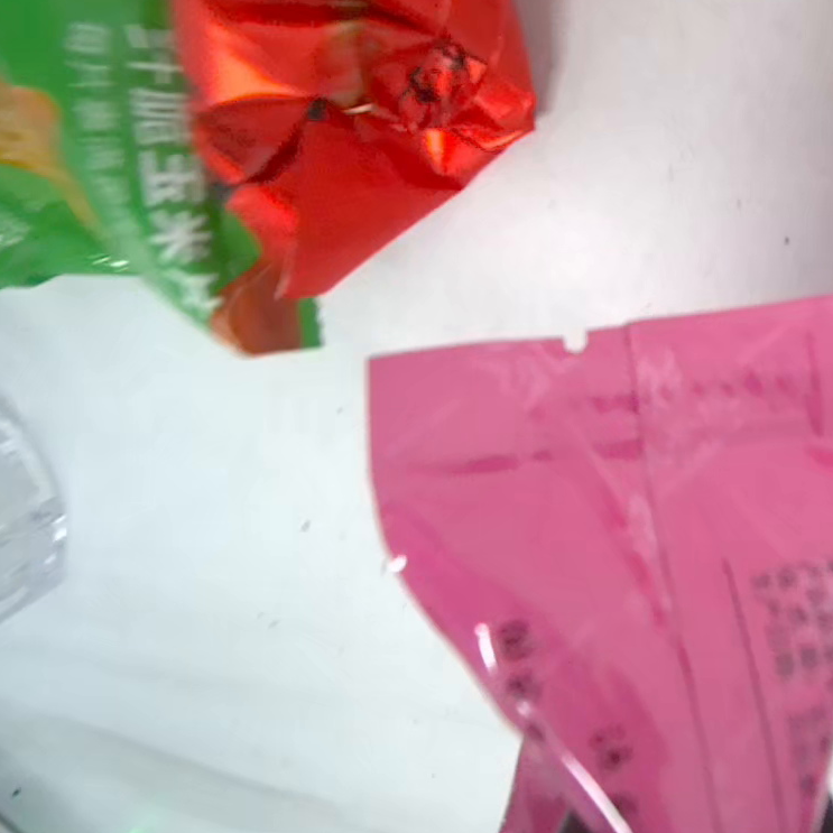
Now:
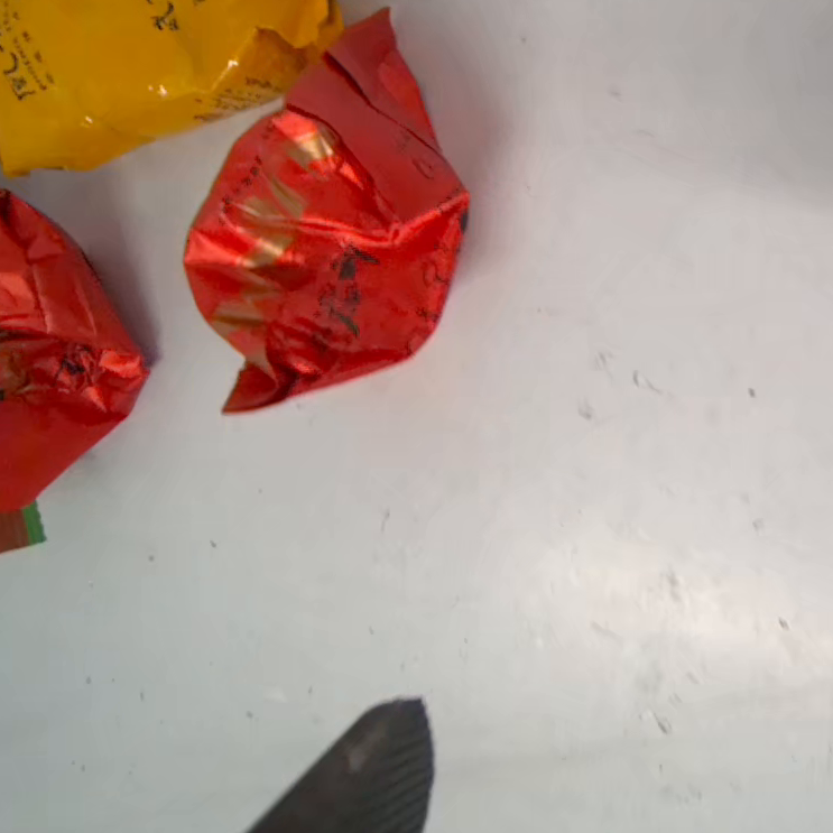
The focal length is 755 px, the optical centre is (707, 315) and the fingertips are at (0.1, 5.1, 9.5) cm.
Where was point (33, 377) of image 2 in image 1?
[371, 92]
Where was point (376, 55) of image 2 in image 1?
out of view
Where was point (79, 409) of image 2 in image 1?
[411, 162]
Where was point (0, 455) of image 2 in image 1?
[309, 211]
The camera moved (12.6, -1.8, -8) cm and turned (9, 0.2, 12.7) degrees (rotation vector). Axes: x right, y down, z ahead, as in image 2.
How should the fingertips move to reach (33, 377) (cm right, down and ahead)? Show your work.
Match in image 1: (371, 92)
Lens distortion: small
Without the rotation = (371, 92) rotated by (-9, -0.2, -12.7) degrees = (349, 292)
Disparity in x = 349 − 33 = 316 px
Pixels from centre = 349 − 707 = -358 px
Depth = (focal length × move right − pixels from centre × move ahead) ÷ disparity = (755 × 12.6 − (-358) × (-8)) ÷ 316 = (9513 − 2864) ÷ 316 = 6649 ÷ 316 = 21.0 cm
Right of the camera = (x − centre x) × depth ÷ focal length = (33 − 707) × 21.0 ÷ 755 = -18.7 cm
Down from the camera = (y − centre y) × depth ÷ focal length = (377 − 315) × 21.0 ÷ 755 = 1.7 cm
From the fingertips = (right, down, depth) − fingertips = (-18.7, 1.7, 21.0) − (0.1, 5.1, 9.5) = (-18.8, -3.4, 11.5) cm
Between the fingers? no
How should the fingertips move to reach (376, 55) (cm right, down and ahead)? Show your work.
Match in image 1: out of view, so can't triangulate
Depth ≈ 17.0 cm
Right of the camera ≈ -7.5 cm
Down from the camera ≈ -5.5 cm
From the fingertips = (right, down, depth) − fingertips = (-7.5, -5.5, 17.0) − (0.1, 5.1, 9.5) = (-7.6, -10.6, 7.5) cm
Between the fingers? no
